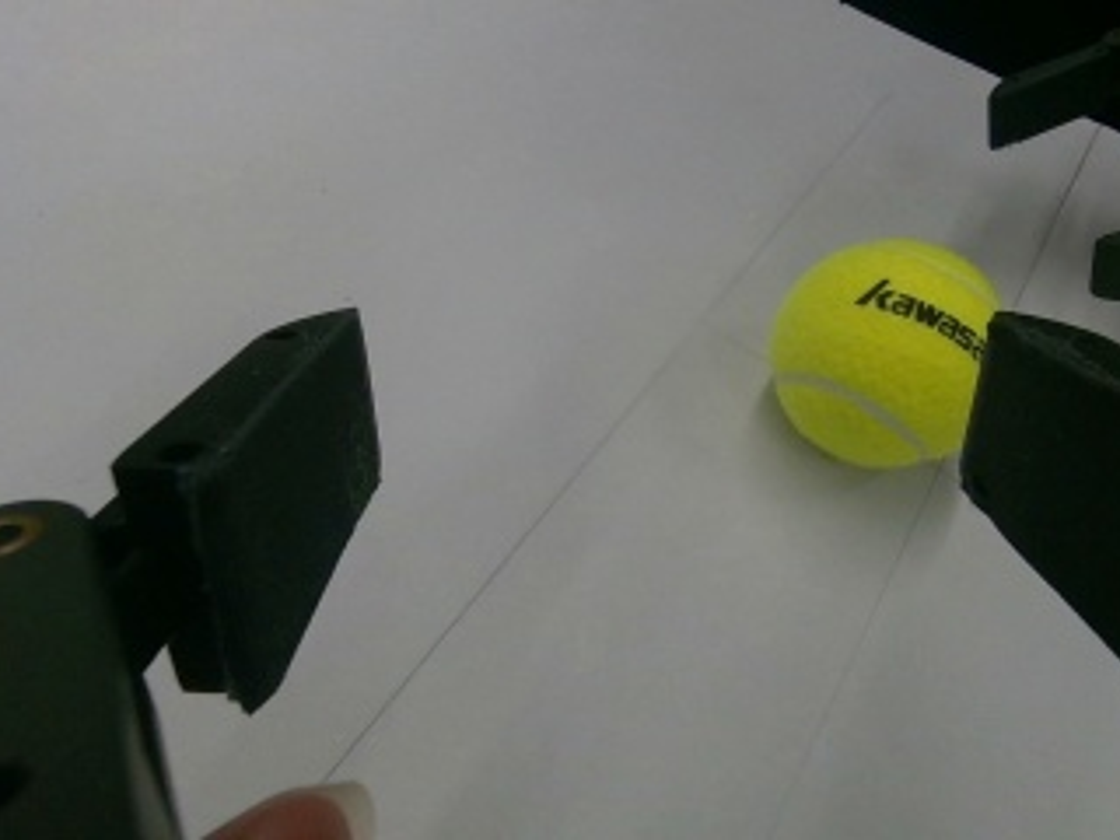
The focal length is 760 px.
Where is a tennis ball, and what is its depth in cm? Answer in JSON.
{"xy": [887, 306], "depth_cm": 19.6}
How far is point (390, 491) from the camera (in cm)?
21.0
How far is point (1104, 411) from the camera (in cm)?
8.0
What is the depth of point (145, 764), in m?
0.048
